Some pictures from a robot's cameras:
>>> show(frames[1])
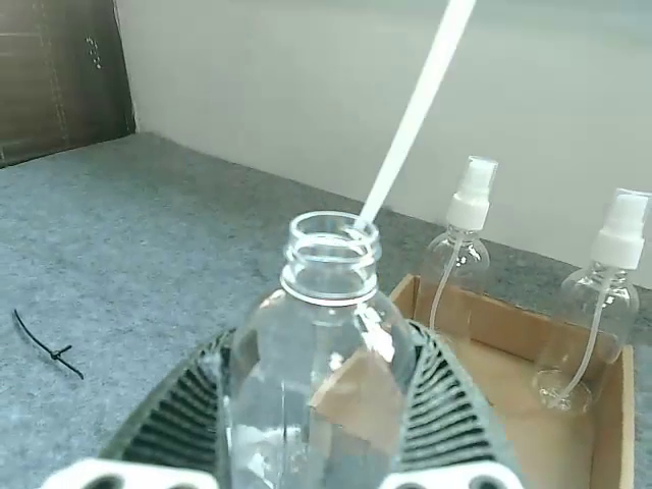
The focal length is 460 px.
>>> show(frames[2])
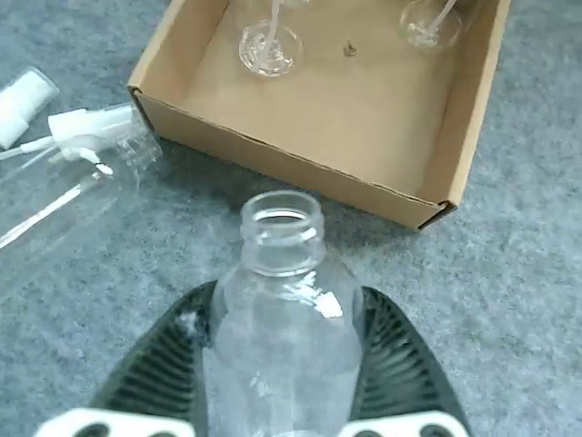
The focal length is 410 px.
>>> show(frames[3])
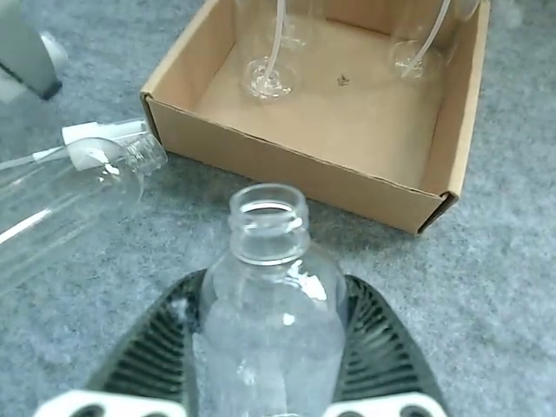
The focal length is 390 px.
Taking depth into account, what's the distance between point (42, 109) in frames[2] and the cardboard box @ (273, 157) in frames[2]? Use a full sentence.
In the real scene, point (42, 109) in frames[2] and the cardboard box @ (273, 157) in frames[2] are separated by 5.3 inches, point to point.
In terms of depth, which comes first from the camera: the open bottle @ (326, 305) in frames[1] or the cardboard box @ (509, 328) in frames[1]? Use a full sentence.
Comparing the open bottle @ (326, 305) in frames[1] with the cardboard box @ (509, 328) in frames[1], the nearer to the camera is the open bottle.
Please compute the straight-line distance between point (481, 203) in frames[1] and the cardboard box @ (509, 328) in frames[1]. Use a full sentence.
The straight-line distance between point (481, 203) in frames[1] and the cardboard box @ (509, 328) in frames[1] is 4.4 inches.
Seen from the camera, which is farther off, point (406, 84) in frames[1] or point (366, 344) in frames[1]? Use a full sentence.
From the camera's viewpoint, the farther of point (406, 84) in frames[1] and point (366, 344) in frames[1] is point (406, 84) in frames[1].
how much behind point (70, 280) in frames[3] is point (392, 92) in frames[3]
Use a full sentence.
The range offset of point (392, 92) in frames[3] beyond point (70, 280) in frames[3] is 2.7 inches.
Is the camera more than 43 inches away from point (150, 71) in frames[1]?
no
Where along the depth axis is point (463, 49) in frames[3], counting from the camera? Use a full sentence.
The distance between the lens and point (463, 49) in frames[3] is 9.4 inches.
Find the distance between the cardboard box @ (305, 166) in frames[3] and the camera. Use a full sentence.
The range from the camera to the cardboard box @ (305, 166) in frames[3] is 7.2 inches.
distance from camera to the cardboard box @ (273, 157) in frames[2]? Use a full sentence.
The range from the camera to the cardboard box @ (273, 157) in frames[2] is 7.4 inches.
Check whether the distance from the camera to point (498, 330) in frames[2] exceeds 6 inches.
yes
